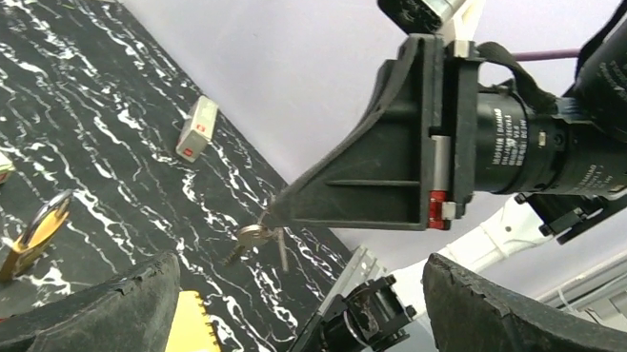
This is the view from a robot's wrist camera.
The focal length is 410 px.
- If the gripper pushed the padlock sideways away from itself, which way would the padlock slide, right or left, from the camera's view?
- Left.
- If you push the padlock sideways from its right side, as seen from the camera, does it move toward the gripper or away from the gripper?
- Away from the gripper.
